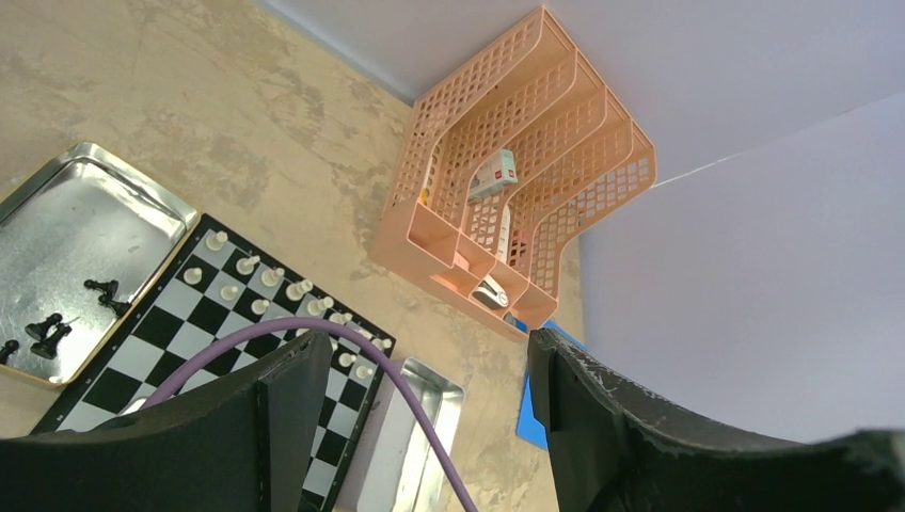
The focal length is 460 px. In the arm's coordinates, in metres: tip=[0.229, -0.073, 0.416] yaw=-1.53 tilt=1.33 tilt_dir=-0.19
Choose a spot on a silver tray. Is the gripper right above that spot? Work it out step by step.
Silver tray: pixel (95, 224)
Spot straight below the gripper: (145, 413)
Offset right in the picture ≈ -0.081 m
Offset up in the picture ≈ 0.163 m
Picture right, in the arm's axes = (cos(yaw), sin(yaw)) = (cos(-1.53), sin(-1.53)) = (0.041, -0.999)
Picture up, in the arm's axes = (-sin(yaw), cos(yaw)) = (0.999, 0.041)
Move = offset right · picture right + offset up · picture up = -0.081 · (0.041, -0.999) + 0.163 · (0.999, 0.041) = (0.160, 0.088) m
Target = tip + move = (0.229, -0.073) + (0.160, 0.088) = (0.389, 0.015) m
Distance to move = √(0.160² + 0.088²) = 0.183 m
Lined up (within 0.02 m)? 0.183 ≥ 0.02, so no
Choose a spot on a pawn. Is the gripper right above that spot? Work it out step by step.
Pawn: pixel (247, 264)
Spot straight below the gripper: (145, 413)
Offset right in the picture ≈ 0.051 m
Offset up in the picture ≈ 0.154 m
Picture right, in the arm's axes = (cos(yaw), sin(yaw)) = (cos(-1.53), sin(-1.53)) = (0.041, -0.999)
Picture up, in the arm's axes = (-sin(yaw), cos(yaw)) = (0.999, 0.041)
Move = offset right · picture right + offset up · picture up = 0.051 · (0.041, -0.999) + 0.154 · (0.999, 0.041) = (0.156, -0.045) m
Target = tip + move = (0.229, -0.073) + (0.156, -0.045) = (0.385, -0.118) m
Distance to move = √(0.156² + (-0.045)²) = 0.162 m
Lined up (within 0.02 m)? 0.162 ≥ 0.02, so no
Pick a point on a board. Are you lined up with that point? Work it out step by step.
Board: pixel (184, 317)
Spot straight below the gripper: (145, 413)
Offset right in the picture ≈ 0.009 m
Offset up in the picture ≈ 0.090 m
Picture right, in the arm's axes = (cos(yaw), sin(yaw)) = (cos(-1.53), sin(-1.53)) = (0.041, -0.999)
Picture up, in the arm's axes = (-sin(yaw), cos(yaw)) = (0.999, 0.041)
Move = offset right · picture right + offset up · picture up = 0.009 · (0.041, -0.999) + 0.090 · (0.999, 0.041) = (0.090, -0.005) m
Target = tip + move = (0.229, -0.073) + (0.090, -0.005) = (0.319, -0.078) m
Distance to move = √(0.090² + (-0.005)²) = 0.090 m
Lined up (within 0.02 m)? 0.090 ≥ 0.02, so no
